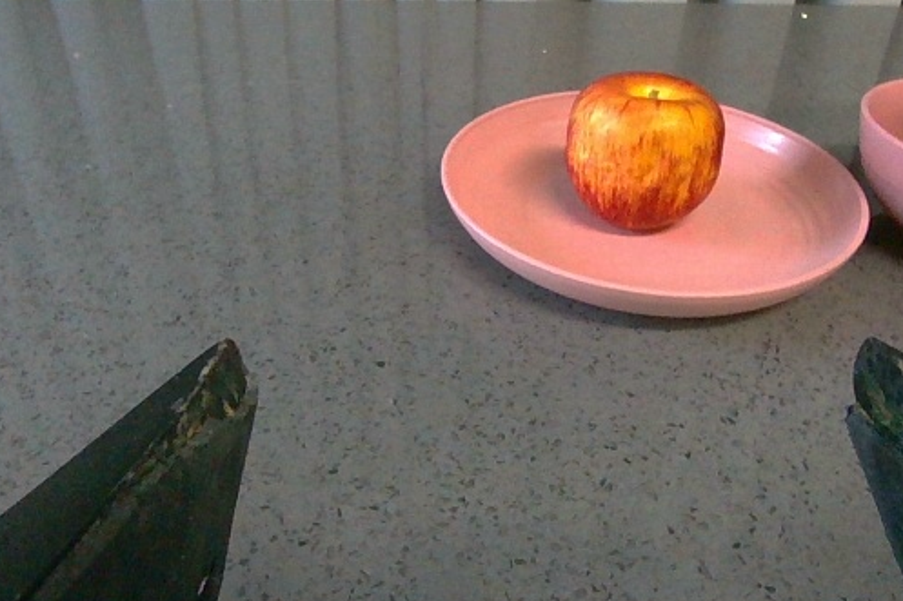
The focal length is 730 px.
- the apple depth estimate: 30 cm
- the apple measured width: 7 cm
